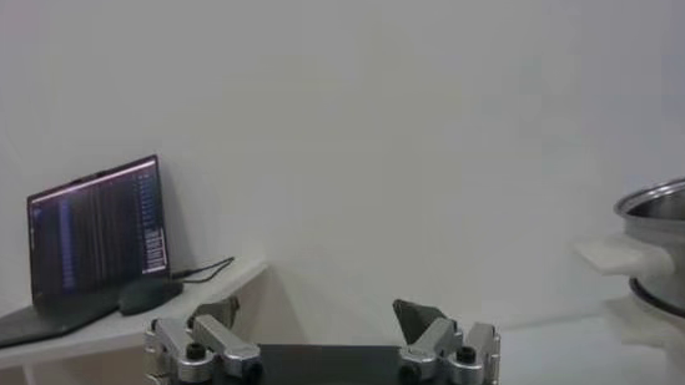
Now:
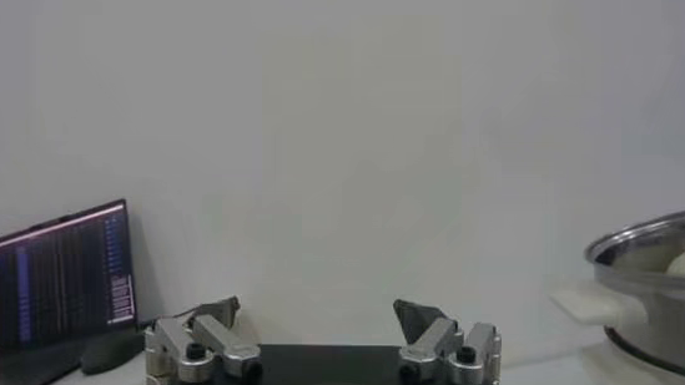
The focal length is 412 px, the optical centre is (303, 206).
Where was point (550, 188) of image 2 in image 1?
[587, 146]
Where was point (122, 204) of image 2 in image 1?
[154, 160]
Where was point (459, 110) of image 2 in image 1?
[493, 63]
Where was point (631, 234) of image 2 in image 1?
[669, 190]
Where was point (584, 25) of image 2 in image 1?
out of view
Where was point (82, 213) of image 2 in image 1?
[118, 169]
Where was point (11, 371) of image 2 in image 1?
[57, 312]
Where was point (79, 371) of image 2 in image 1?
[118, 312]
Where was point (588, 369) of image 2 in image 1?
[608, 321]
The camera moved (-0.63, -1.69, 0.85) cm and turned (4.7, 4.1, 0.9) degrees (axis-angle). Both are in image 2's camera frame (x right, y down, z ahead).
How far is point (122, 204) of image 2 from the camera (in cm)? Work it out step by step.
Same point in image 1: (154, 160)
Lens distortion: small
Without the rotation = (154, 160) rotated by (-4.7, -4.1, -0.9) degrees = (120, 196)
Shift in y = 196 - 204 = -8 px, too small to triangulate
Estimated depth ≈ 77.5 cm
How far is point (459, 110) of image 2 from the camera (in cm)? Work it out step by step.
Same point in image 1: (493, 63)
Lens distortion: small
Without the rotation = (493, 63) rotated by (-4.7, -4.1, -0.9) degrees = (452, 101)
Shift in y = 101 - 110 = -9 px, too small to triangulate
Estimated depth ≈ 65.8 cm
